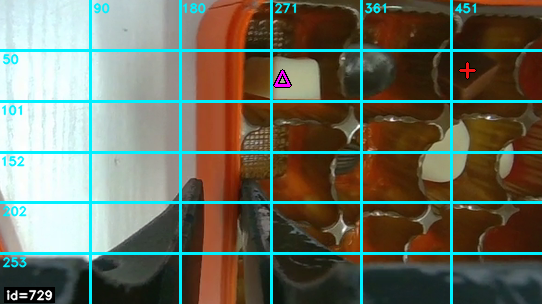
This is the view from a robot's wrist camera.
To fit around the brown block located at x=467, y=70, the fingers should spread two centimetres.
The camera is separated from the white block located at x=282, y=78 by fifteen centimetres.
